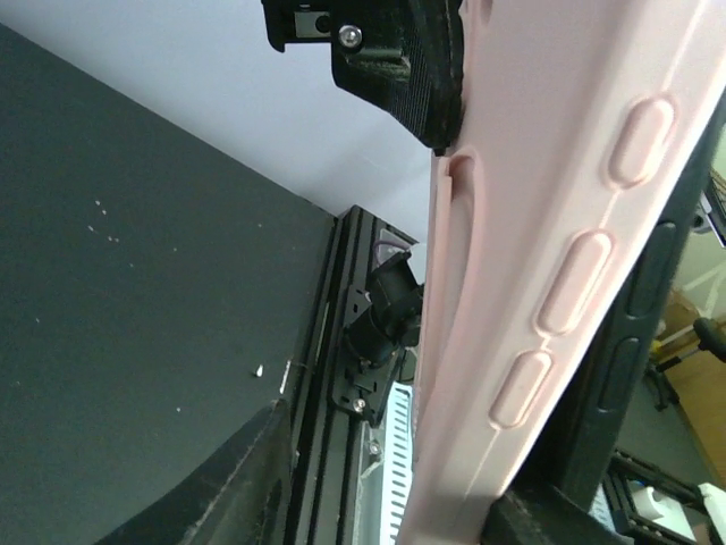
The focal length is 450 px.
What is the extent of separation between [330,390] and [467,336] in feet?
1.53

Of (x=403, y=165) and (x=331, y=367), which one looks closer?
(x=331, y=367)

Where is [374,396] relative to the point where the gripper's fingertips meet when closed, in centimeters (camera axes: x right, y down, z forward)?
(1.2, 11.0, 43.4)

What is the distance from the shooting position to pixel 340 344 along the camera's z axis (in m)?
0.55

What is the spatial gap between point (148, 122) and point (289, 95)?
0.674 ft

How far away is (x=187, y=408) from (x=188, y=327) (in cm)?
8.9

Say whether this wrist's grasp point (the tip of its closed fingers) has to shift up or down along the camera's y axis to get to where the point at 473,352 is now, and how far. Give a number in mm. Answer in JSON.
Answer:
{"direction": "up", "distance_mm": 24}

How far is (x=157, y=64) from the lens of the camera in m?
0.63

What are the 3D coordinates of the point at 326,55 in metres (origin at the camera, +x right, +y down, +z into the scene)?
(-0.054, -0.312, 0.627)

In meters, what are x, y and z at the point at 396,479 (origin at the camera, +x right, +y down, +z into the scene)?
(0.035, 0.222, 0.484)

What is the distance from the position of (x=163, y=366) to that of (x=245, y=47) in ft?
1.50

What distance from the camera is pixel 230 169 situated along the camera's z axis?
66.8cm

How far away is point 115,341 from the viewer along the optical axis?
408mm

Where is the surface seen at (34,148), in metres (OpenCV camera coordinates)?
(-0.367, -0.142, 0.489)

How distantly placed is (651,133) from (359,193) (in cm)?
74.8

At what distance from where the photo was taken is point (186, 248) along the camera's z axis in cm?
52.6

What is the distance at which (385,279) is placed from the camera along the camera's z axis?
19.27 inches

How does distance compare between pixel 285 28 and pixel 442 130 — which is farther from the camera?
pixel 285 28

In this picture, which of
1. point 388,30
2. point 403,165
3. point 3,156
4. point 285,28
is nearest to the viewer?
point 388,30

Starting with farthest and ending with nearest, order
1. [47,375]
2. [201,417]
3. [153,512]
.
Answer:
1. [201,417]
2. [47,375]
3. [153,512]

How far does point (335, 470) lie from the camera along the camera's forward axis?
0.45 meters

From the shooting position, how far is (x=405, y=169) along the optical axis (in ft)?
2.45

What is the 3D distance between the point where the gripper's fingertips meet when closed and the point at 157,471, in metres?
0.34

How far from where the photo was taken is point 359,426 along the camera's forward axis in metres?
0.50

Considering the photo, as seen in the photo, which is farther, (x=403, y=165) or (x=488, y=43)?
(x=403, y=165)

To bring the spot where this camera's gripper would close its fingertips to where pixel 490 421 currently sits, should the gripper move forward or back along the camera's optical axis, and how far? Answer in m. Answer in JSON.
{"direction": "back", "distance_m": 0.038}

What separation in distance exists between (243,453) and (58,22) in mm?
763
